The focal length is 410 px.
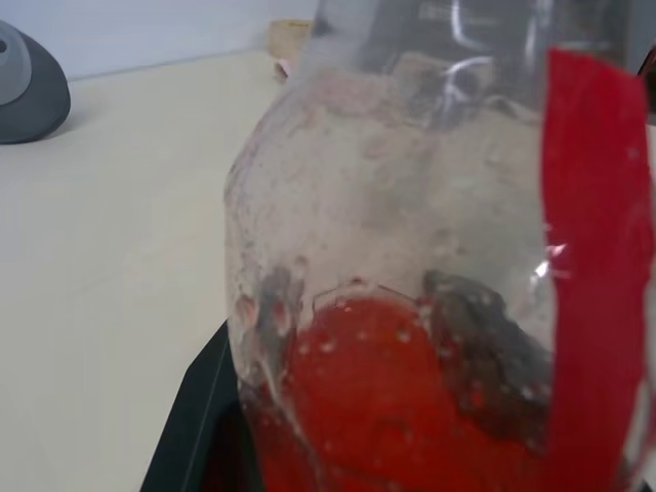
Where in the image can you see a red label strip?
(600, 256)

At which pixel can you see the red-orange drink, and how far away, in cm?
(380, 410), 5.8 cm

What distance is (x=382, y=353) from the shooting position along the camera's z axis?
0.061m

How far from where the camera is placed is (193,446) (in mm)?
59

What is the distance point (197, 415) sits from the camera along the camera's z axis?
0.205 feet

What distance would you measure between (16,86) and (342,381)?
467 mm

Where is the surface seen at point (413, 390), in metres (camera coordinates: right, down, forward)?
(0.012, 0.021, 0.059)

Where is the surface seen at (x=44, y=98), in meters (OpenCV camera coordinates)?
(-0.282, -0.148, 0.392)

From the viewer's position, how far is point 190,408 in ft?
0.209

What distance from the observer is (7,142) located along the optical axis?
0.396 m

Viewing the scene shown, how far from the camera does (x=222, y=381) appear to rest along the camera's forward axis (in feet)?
0.219

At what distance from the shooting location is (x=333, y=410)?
0.192 feet

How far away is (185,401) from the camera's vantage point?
65mm
